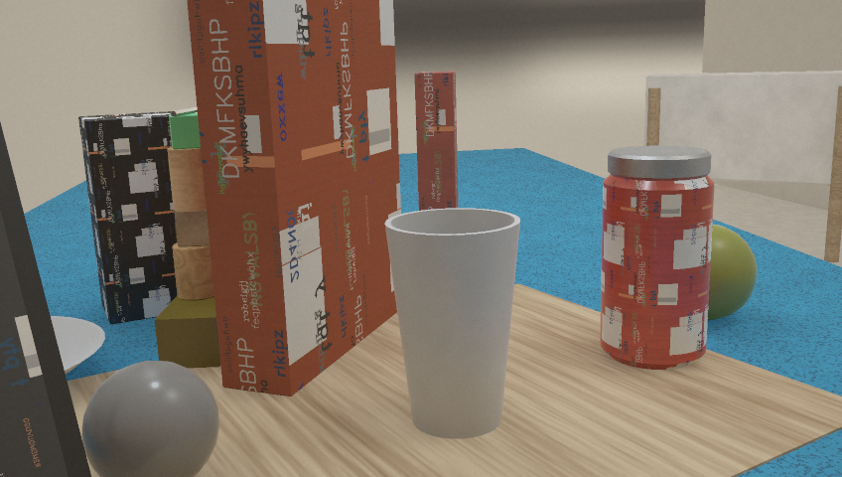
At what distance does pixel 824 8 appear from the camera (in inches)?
171.24

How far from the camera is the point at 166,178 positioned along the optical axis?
0.638 metres

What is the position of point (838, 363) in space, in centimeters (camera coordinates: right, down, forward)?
(27.2, 8.1, 51.4)

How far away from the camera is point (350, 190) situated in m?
0.547

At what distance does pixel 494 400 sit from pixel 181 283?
0.857 ft

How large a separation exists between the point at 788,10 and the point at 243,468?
499.8 cm

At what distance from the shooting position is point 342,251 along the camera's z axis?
0.540 meters

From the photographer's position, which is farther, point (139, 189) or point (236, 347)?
point (139, 189)

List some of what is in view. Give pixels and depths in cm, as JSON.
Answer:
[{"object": "ball", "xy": [151, 422], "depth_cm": 35.2}, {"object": "box", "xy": [436, 139], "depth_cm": 73.4}]

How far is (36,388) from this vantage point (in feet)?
1.092

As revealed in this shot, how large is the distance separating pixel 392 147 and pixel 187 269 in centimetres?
18.0

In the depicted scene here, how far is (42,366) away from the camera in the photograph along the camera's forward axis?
13.26 inches

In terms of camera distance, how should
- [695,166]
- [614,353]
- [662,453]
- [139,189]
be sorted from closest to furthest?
[662,453] < [695,166] < [614,353] < [139,189]

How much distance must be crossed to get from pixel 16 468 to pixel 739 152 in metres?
1.648

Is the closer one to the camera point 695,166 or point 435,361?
point 435,361

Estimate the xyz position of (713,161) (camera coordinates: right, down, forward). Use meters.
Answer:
(0.643, -0.169, 1.735)

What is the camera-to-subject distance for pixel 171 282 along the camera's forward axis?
65.5 cm

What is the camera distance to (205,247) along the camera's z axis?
565mm
